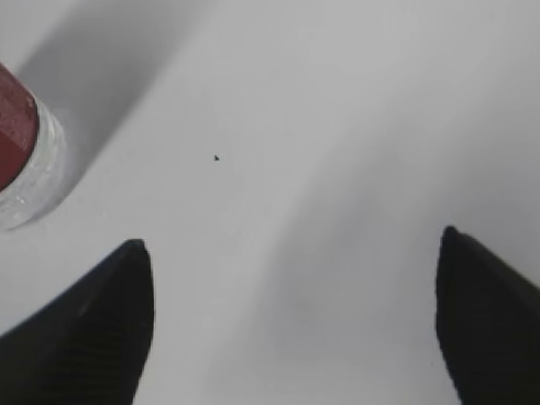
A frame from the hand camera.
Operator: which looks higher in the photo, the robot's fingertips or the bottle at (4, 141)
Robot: the bottle at (4, 141)
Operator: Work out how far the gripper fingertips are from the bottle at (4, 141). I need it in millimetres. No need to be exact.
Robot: 133mm
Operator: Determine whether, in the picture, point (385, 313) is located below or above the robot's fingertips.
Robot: below
